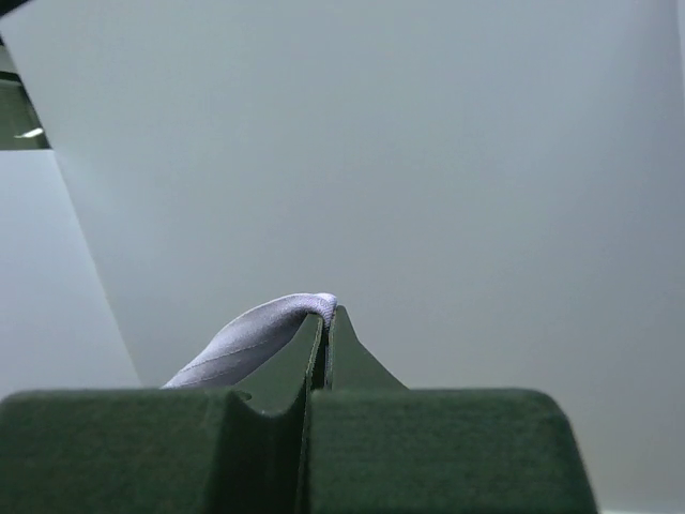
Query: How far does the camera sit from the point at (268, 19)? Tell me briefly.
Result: 71.2 cm or so.
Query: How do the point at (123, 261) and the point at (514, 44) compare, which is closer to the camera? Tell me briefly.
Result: Should be the point at (514, 44).
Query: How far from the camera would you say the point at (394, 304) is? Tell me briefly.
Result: Somewhere near 80.4 cm.
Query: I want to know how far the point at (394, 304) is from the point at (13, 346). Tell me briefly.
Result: roughly 76.6 cm
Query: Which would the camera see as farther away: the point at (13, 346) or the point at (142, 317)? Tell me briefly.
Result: I'd go with the point at (142, 317).
